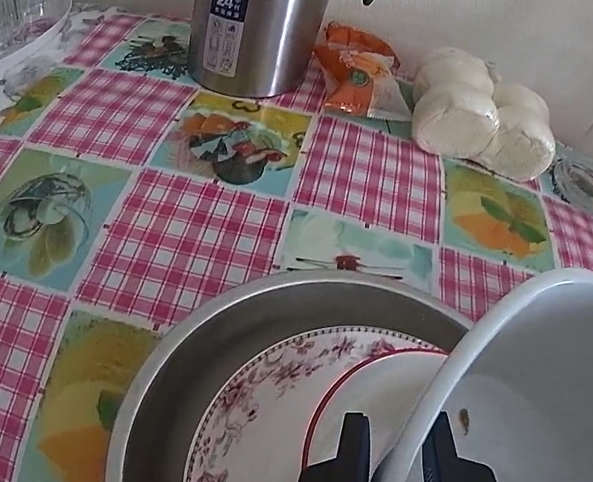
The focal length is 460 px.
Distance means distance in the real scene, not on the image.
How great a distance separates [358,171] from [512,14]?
0.301 m

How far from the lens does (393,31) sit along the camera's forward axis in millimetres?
517

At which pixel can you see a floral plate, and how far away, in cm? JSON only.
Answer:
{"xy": [259, 438], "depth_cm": 20.2}

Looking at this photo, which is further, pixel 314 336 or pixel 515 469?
pixel 314 336

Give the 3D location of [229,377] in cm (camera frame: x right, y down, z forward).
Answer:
(-3.2, 6.0, 20.0)

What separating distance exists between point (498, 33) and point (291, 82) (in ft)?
0.869

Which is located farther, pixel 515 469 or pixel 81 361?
pixel 81 361

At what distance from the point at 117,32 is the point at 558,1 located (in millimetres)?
512

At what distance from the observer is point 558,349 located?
4.90 inches

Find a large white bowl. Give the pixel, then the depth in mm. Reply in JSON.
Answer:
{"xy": [579, 438], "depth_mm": 128}

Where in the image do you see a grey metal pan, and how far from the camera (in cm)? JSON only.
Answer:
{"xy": [172, 379], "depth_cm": 19.2}

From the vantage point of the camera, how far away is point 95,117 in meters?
0.378

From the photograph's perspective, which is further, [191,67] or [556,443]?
[191,67]

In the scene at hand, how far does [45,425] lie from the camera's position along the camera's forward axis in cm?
22.0

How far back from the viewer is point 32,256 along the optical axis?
0.936ft

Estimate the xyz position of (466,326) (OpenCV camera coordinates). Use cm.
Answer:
(9.7, 4.9, 24.5)

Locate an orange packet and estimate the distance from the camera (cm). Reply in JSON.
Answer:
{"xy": [358, 71], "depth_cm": 41.6}

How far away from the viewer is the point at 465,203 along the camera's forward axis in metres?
0.390

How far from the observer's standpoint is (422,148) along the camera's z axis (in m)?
0.425

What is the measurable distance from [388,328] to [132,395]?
0.450 ft

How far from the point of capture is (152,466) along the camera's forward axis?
6.51 inches
